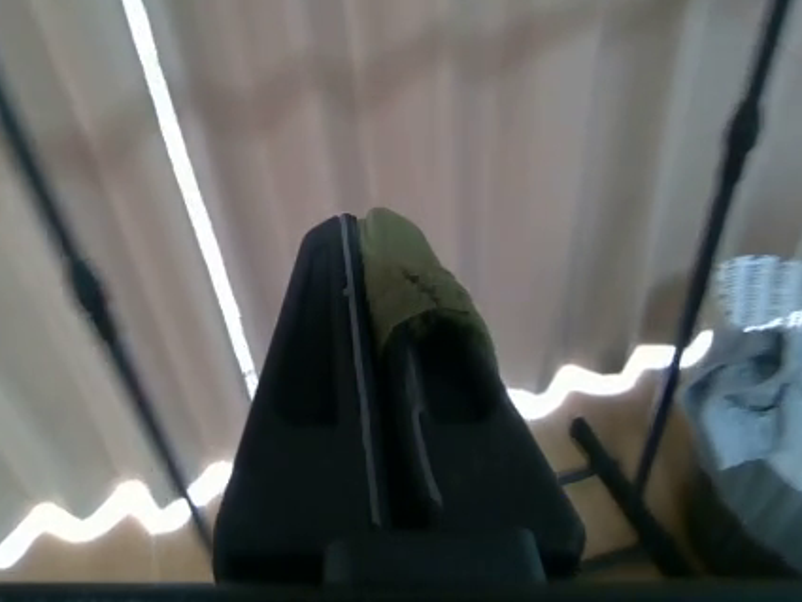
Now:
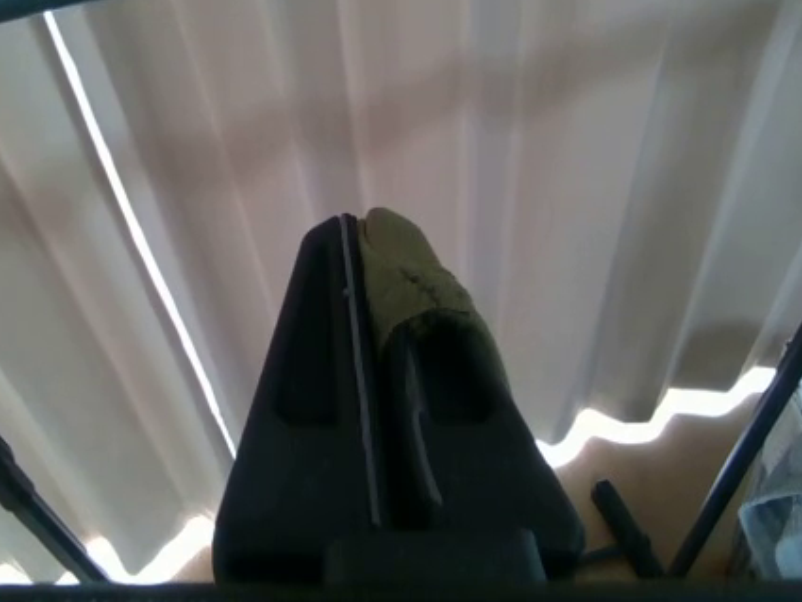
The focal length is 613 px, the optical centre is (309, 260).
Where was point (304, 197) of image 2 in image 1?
[317, 139]
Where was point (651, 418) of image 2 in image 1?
[623, 370]
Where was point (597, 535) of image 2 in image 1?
[576, 467]
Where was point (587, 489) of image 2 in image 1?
[565, 428]
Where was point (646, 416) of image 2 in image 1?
[618, 368]
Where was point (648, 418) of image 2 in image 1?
[620, 370]
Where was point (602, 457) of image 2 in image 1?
[580, 404]
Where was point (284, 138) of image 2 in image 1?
[301, 89]
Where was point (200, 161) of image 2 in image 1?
[233, 110]
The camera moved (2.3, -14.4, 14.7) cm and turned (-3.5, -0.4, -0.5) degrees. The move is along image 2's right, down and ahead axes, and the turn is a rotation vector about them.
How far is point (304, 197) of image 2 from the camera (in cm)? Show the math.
Same point in image 1: (317, 139)
Lens distortion: small
Without the rotation = (317, 139) rotated by (3.5, 0.4, 0.5) degrees = (323, 100)
Parallax in y = 100 - 197 = -97 px
Pixels from centre = 100 - 260 = -160 px
Depth = (focal length * move down - pixels from centre * move ahead) / parallax = (613 * (-14.4) - (-160) * 14.7) / (-97) = (-8827.2 - (-2352)) / (-97) = -6475.2 / (-97) = 66.8 cm
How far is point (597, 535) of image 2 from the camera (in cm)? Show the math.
Same point in image 1: (576, 467)
Lens distortion: small
Without the rotation = (576, 467) rotated by (3.5, 0.4, 0.5) degrees = (574, 429)
Parallax in y = 429 - 535 = -106 px
Pixels from centre = 429 - 260 = 169 px
Depth = (focal length * move down - pixels from centre * move ahead) / parallax = (613 * (-14.4) - 169 * 14.7) / (-106) = (-8827.2 - 2484.3) / (-106) = -11311.5 / (-106) = 106.7 cm
